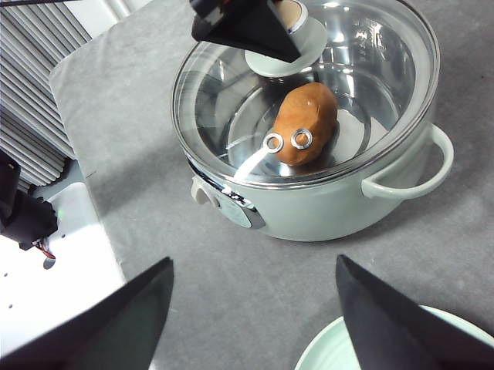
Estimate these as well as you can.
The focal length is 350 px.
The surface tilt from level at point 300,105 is 0°.
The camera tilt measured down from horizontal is 56°.
